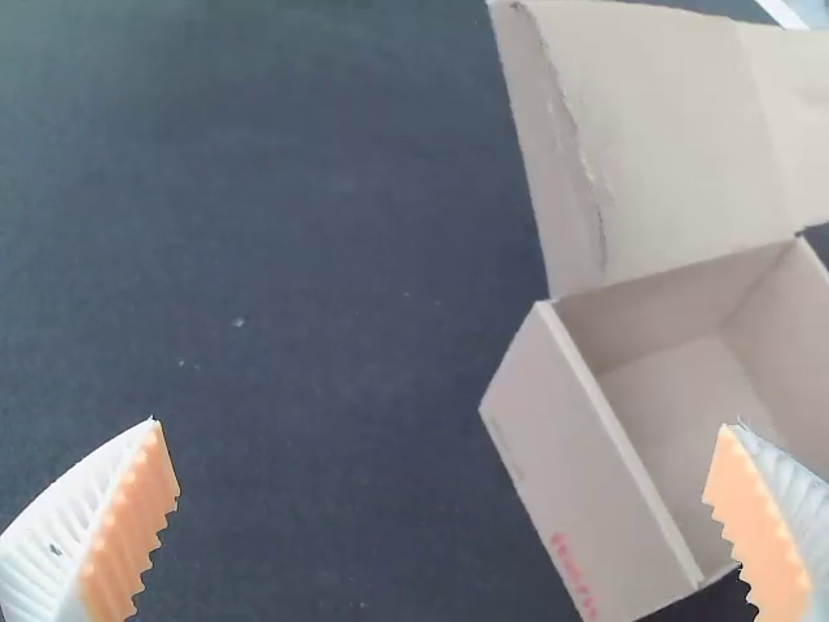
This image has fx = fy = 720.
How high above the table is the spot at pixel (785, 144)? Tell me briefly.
The spot at pixel (785, 144) is 123mm above the table.
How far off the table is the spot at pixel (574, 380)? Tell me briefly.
The spot at pixel (574, 380) is 87mm above the table.
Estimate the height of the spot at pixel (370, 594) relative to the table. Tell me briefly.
Measured up from the table, the spot at pixel (370, 594) is at 0mm.
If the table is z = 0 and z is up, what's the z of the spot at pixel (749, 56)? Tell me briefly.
Relative to the table, the height of the spot at pixel (749, 56) is 148mm.
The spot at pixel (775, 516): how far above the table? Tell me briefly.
Measured up from the table, the spot at pixel (775, 516) is at 206mm.
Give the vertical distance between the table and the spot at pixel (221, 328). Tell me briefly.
The spot at pixel (221, 328) is 0mm above the table.
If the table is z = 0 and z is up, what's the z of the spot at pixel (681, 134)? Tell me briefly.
The spot at pixel (681, 134) is 123mm above the table.
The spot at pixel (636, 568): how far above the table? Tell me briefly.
Relative to the table, the height of the spot at pixel (636, 568) is 62mm.
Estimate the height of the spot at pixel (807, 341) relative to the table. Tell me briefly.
Relative to the table, the height of the spot at pixel (807, 341) is 56mm.
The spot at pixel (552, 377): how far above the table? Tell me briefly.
Relative to the table, the height of the spot at pixel (552, 377) is 74mm.
